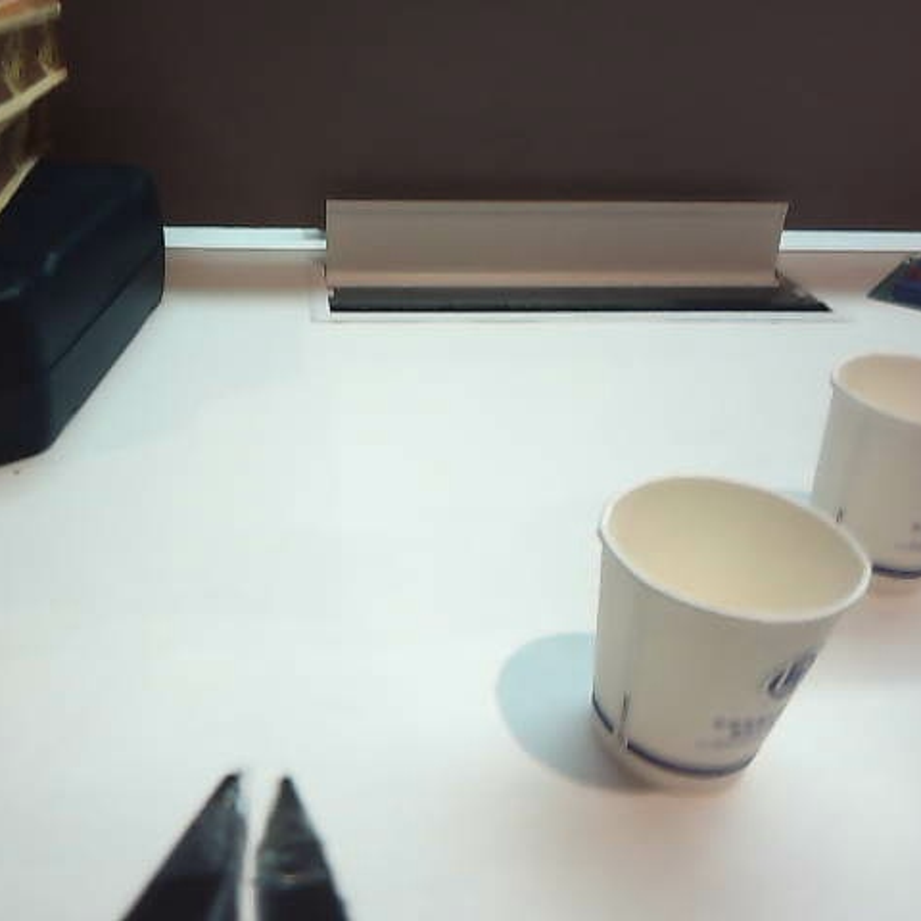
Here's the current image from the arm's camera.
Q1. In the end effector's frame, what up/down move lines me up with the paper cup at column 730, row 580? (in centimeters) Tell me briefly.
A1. Move the gripper 10.2 centimeters down.

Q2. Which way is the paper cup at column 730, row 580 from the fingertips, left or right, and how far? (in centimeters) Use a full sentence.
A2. Seen from the wrist camera, the paper cup at column 730, row 580 is offset from the fingertips by 14.0 centimeters to the right.

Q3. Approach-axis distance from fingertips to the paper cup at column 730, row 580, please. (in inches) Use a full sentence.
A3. Depth-wise, along the approach, the paper cup at column 730, row 580 lies in front of the fingers by 7.1 inches.

